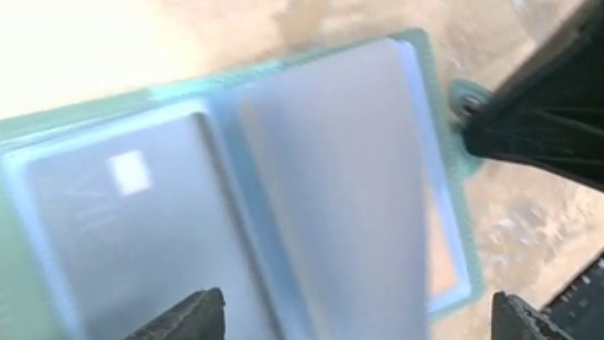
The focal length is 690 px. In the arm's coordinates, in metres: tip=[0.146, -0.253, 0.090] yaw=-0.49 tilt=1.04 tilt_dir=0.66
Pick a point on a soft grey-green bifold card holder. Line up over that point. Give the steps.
Soft grey-green bifold card holder: at (294, 187)
Where the gripper would land: (233, 287)
Gap right in the picture ≈ 0.019 m
Gap up in the picture ≈ 0.030 m
Picture right, in the arm's axes = (cos(yaw), sin(yaw)) = (cos(-0.49), sin(-0.49)) = (0.882, -0.471)
Picture up, in the arm's axes = (-sin(yaw), cos(yaw)) = (0.471, 0.882)
Move = gap right × picture right + gap up × picture up = 0.019 × (0.882, -0.471) + 0.030 × (0.471, 0.882) = (0.031, 0.018) m
New position = tip + move = (0.146, -0.253) + (0.031, 0.018) = (0.177, -0.235) m
Length of the move = √(0.031² + 0.018²) = 0.036 m
Lined up before the move (within 0.02 m)? 0.036 ≥ 0.02, so no
